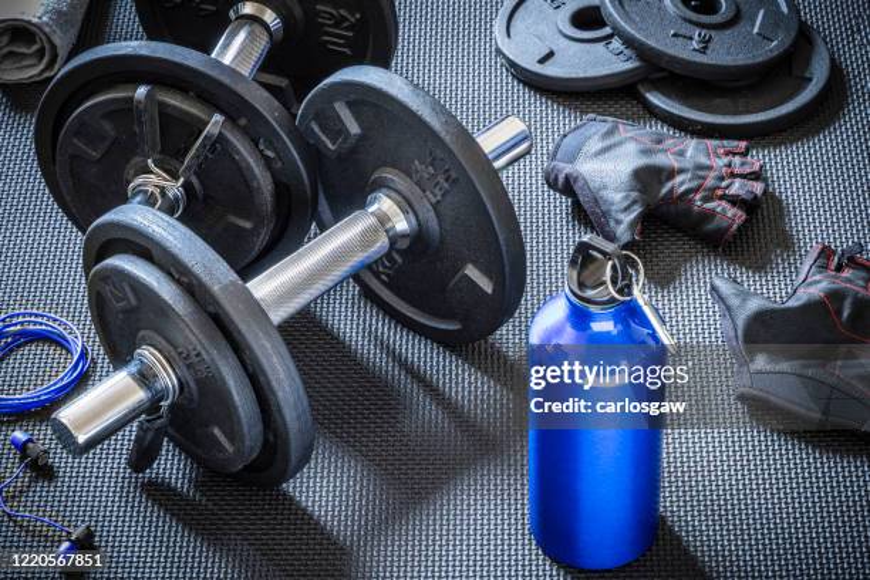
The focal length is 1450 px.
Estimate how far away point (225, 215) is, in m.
0.96
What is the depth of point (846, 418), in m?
0.93
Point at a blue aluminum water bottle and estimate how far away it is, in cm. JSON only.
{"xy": [594, 449], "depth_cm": 81.7}
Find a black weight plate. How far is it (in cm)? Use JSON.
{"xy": [208, 91], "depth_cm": 90.2}
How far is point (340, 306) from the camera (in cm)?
102.1
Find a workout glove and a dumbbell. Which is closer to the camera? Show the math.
Workout glove: at (654, 178), depth ~ 103.3 cm
Dumbbell: at (397, 238), depth ~ 92.3 cm
Compare the depths: 92.3 < 103.3
Closer: dumbbell
